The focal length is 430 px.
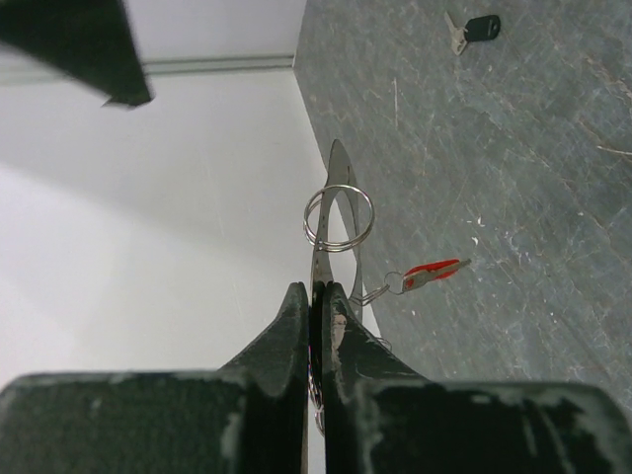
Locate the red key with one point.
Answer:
(431, 269)

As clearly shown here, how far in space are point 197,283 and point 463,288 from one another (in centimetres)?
47.9

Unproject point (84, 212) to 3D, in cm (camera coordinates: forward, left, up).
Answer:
(79.1, 42.7, 4.4)

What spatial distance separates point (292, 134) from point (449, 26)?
1.738 ft

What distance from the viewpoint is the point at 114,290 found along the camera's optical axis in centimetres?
75.0

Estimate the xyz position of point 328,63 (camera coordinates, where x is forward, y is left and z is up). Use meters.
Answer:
(0.795, -0.023, 0.323)

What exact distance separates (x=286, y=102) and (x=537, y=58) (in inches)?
27.20

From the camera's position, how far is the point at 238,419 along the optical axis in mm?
33

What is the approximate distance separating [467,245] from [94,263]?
0.630 metres

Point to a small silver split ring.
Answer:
(340, 218)

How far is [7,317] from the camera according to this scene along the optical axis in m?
0.700

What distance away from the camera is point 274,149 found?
0.928 m

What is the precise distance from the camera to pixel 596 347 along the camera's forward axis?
1.171 ft

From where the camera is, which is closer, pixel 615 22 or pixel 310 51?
pixel 615 22

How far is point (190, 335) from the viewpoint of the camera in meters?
0.747

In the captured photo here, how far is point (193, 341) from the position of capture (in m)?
0.744

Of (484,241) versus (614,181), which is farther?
(484,241)

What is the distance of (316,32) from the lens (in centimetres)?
81.7

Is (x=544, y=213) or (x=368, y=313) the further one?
(x=368, y=313)

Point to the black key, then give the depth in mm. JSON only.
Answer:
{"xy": [477, 28], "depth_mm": 418}
